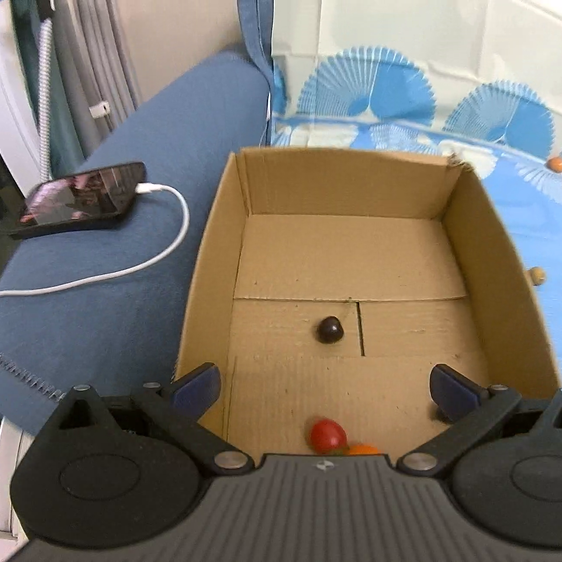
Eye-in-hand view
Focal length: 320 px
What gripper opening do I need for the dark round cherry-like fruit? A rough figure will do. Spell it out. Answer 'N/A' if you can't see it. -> three centimetres
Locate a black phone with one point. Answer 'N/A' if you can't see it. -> (82, 198)
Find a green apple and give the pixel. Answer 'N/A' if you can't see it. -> N/A
